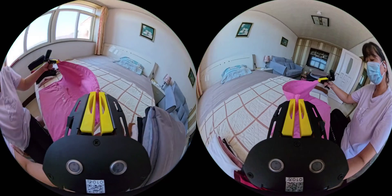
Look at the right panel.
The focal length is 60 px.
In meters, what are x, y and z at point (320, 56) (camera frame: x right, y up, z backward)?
(1.757, 2.952, -2.931)

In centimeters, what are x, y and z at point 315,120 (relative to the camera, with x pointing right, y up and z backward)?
(3.0, -2.9, -7.5)

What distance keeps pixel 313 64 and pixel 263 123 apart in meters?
4.263

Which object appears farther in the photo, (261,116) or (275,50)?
(275,50)

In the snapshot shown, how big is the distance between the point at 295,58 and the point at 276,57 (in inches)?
76.17

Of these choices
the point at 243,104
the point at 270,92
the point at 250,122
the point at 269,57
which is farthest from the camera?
the point at 269,57

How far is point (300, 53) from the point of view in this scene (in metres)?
3.093

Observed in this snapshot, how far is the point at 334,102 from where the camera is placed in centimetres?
210.0

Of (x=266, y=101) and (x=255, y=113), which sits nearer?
(x=255, y=113)

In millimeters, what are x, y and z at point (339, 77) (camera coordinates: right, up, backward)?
(1708, 865, -1675)

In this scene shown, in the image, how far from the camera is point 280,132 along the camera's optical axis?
0.208 ft

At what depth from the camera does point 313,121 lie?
0.074 metres

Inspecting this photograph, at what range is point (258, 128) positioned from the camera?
0.909 feet

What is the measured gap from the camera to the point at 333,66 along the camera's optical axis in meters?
2.754

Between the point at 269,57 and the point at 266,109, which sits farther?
the point at 269,57

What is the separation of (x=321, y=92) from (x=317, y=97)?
0.135m

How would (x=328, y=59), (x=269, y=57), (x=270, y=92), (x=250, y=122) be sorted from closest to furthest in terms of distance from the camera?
(x=250, y=122) < (x=270, y=92) < (x=269, y=57) < (x=328, y=59)

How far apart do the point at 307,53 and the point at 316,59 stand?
29.24 inches

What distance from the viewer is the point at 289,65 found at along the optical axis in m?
2.748

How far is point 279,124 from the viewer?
7.0 cm

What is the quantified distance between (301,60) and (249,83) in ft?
12.413

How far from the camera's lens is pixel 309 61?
10.921 ft

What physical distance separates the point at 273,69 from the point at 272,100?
2.027 meters
